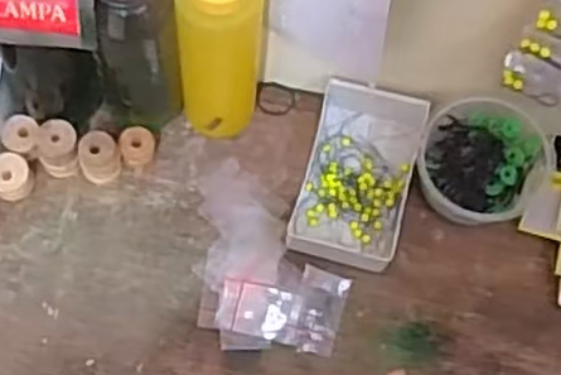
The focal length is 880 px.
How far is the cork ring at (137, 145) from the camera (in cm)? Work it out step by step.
Edges: (137, 126), (137, 168)
True span ~ 3.5 cm
Span in the image = 168 - 126 = 42 px
Depth = focal length * true span / span in the image = 880 * 3.5 / 42 = 73.3 cm
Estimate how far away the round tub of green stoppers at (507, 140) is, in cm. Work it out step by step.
Edges: (418, 161), (550, 161)
True span ~ 10.2 cm
Span in the image = 550 - 418 = 132 px
Depth = focal length * true span / span in the image = 880 * 10.2 / 132 = 68.0 cm
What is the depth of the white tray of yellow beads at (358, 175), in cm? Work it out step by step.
Edges: (378, 89), (336, 262)
True span ~ 14.4 cm
Span in the image = sqrt((378 - 336)**2 + (262 - 89)**2) = 178 px
Depth = focal length * true span / span in the image = 880 * 14.4 / 178 = 71.2 cm
